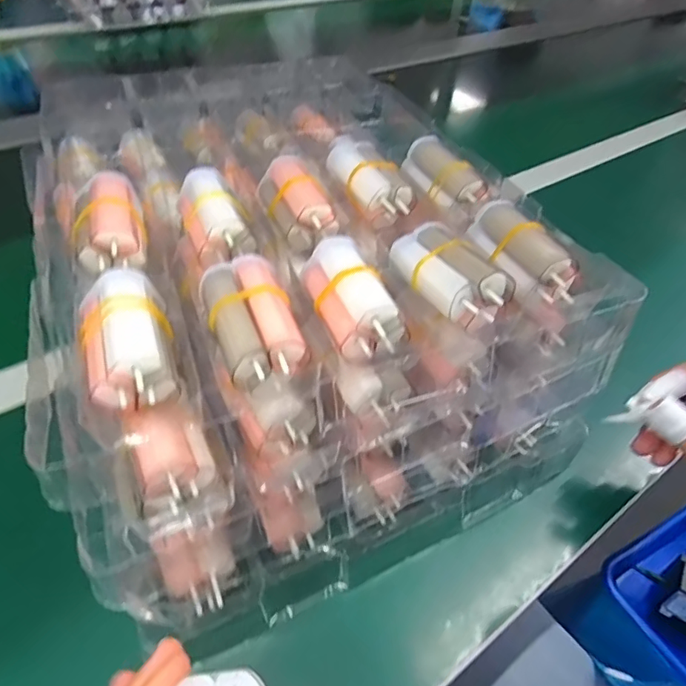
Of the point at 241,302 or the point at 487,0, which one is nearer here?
the point at 241,302

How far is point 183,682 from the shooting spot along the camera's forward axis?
0.176 metres

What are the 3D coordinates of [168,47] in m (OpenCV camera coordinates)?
(-0.351, -0.596, 1.027)

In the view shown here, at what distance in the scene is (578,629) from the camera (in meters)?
0.600

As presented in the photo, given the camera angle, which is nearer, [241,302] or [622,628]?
[241,302]

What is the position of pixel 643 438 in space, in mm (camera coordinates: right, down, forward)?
(172, 55, 292)

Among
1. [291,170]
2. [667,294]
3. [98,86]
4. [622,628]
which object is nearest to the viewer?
[291,170]

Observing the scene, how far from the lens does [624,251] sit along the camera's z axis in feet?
3.054

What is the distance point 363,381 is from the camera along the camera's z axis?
0.244 m

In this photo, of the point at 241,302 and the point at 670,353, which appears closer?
the point at 241,302

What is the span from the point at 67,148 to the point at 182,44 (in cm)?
82.6

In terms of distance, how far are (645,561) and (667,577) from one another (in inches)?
0.91

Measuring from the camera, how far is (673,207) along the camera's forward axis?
82.9 centimetres

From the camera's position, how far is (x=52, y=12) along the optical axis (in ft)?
3.496

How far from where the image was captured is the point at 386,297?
0.234 m

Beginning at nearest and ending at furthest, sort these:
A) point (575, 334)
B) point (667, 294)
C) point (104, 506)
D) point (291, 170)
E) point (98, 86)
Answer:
point (104, 506)
point (575, 334)
point (291, 170)
point (98, 86)
point (667, 294)

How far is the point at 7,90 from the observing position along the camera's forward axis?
1.285 metres

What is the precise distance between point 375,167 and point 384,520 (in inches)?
8.40

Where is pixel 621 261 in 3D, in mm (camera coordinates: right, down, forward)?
(526, -153, 962)

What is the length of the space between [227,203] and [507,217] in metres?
0.157

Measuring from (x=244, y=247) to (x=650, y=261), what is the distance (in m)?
0.900

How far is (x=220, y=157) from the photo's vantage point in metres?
0.412

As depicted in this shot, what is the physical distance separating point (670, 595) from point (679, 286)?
0.636 meters
